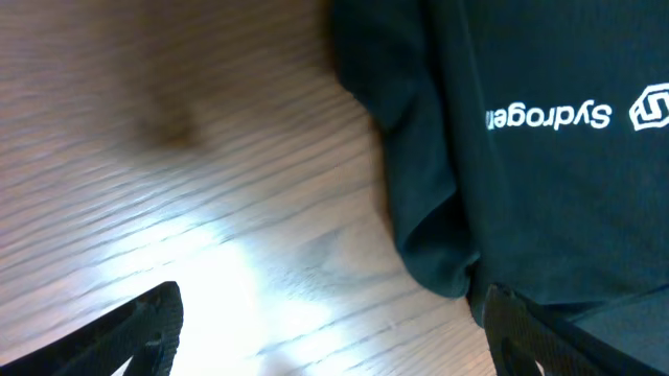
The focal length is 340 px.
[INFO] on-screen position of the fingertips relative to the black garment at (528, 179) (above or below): below
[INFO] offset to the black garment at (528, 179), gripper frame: right: 3.9in / up: 0.1in / forward: 3.4in
